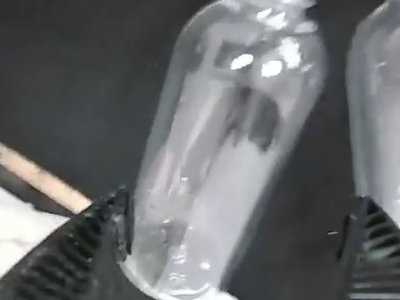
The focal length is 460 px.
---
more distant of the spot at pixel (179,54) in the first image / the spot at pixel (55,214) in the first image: spot at pixel (55,214) in the first image
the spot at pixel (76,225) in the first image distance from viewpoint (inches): 4
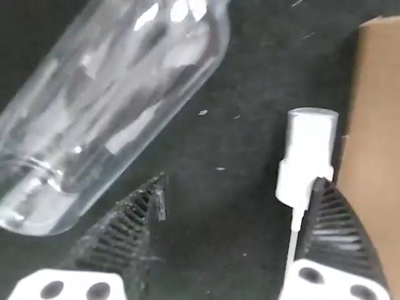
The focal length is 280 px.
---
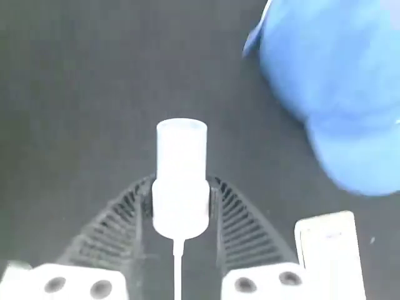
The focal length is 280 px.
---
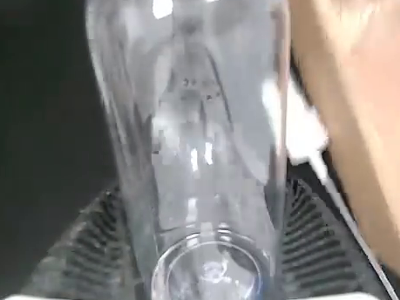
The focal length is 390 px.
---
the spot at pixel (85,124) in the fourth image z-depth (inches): 8
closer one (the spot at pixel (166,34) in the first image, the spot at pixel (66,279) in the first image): spot at pixel (66,279) in the first image
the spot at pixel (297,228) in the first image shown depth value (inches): 7
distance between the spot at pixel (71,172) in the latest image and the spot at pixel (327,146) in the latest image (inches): 5
